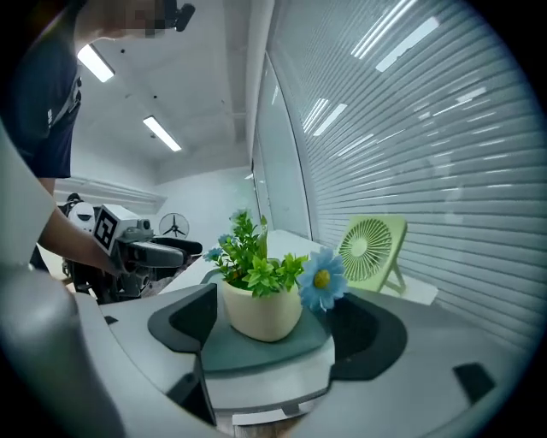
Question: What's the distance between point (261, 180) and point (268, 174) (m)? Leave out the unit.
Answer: 0.58

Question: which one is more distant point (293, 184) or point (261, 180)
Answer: point (261, 180)

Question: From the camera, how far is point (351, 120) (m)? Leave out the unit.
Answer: 0.30

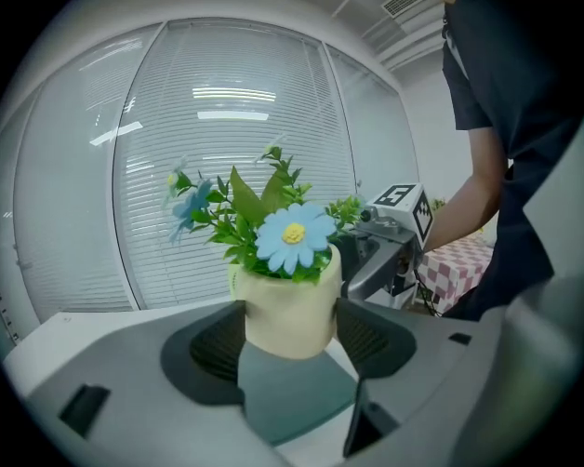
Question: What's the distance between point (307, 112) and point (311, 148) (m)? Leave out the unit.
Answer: 0.20

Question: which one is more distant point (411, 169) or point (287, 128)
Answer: point (411, 169)

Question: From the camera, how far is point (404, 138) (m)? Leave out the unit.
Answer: 0.96

